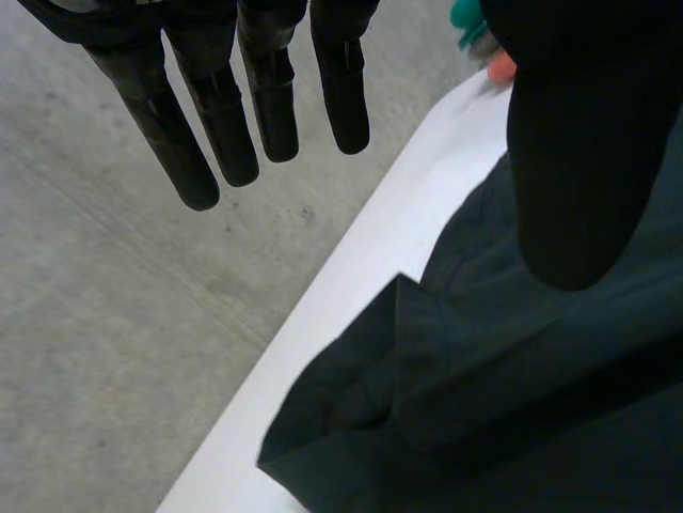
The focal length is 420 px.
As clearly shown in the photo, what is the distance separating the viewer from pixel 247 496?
36.0 centimetres

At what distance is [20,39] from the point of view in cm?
51.9

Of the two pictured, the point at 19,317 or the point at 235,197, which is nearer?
the point at 19,317

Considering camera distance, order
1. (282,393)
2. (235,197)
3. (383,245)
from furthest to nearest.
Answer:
(235,197) > (383,245) > (282,393)

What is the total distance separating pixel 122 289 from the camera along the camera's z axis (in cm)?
52.7

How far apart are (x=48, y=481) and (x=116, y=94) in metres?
0.481

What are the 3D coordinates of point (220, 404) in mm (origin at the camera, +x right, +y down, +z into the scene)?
(-165, 195, 564)

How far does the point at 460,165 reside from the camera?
0.532 meters

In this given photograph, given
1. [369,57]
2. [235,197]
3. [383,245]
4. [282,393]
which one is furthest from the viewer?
[369,57]

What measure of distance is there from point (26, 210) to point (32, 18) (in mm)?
252

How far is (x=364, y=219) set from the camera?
0.696 meters

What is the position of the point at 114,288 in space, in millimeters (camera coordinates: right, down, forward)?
(-286, 35, 523)

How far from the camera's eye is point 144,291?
1.774 ft

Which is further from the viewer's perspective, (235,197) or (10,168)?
(235,197)

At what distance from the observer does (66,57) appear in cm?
54.3

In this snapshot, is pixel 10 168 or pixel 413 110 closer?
pixel 10 168

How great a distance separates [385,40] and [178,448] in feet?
2.758

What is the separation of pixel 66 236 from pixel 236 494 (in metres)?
0.363

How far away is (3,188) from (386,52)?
0.716m

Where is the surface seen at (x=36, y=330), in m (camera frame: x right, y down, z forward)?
(-0.348, 0.080, 0.472)

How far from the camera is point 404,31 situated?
0.916m

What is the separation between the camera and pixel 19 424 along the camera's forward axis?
0.449m

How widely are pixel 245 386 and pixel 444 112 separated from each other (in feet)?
1.960
